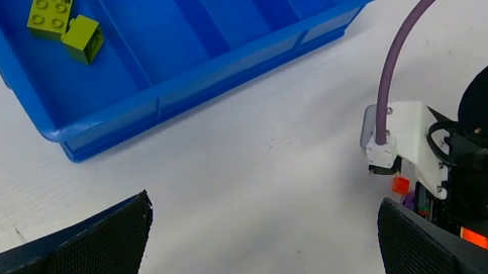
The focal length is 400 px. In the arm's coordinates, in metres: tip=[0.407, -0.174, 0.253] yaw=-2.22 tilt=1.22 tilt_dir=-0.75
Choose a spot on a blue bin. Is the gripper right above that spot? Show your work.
Blue bin: pixel (196, 17)
Spot straight below the gripper: (198, 252)
Gap right in the image ≈ -0.025 m
Gap up in the image ≈ 0.226 m
Image right, in the arm's axes = (cos(yaw), sin(yaw)) = (cos(-2.22), sin(-2.22)) = (-0.605, -0.797)
Image up, in the arm's axes = (-sin(yaw), cos(yaw)) = (0.797, -0.605)
Move = gap right · image right + gap up · image up = -0.025 · (-0.605, -0.797) + 0.226 · (0.797, -0.605) = (0.195, -0.117) m
Goal = tip + move = (0.407, -0.174) + (0.195, -0.117) = (0.602, -0.291) m
Distance to move = √(0.195² + (-0.117)²) = 0.227 m
Lined up (within 0.02 m)? 0.227 ≥ 0.02, so no
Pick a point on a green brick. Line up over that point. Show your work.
Green brick: pixel (51, 9)
Spot straight below the gripper: (198, 252)
Gap right in the image ≈ -0.156 m
Gap up in the image ≈ 0.209 m
Image right, in the arm's axes = (cos(yaw), sin(yaw)) = (cos(-2.22), sin(-2.22)) = (-0.605, -0.797)
Image up, in the arm's axes = (-sin(yaw), cos(yaw)) = (0.797, -0.605)
Move = gap right · image right + gap up · image up = -0.156 · (-0.605, -0.797) + 0.209 · (0.797, -0.605) = (0.261, -0.002) m
Goal = tip + move = (0.407, -0.174) + (0.261, -0.002) = (0.668, -0.176) m
Distance to move = √(0.261² + (-0.002)²) = 0.261 m
Lined up before the move (within 0.02 m)? 0.261 ≥ 0.02, so no
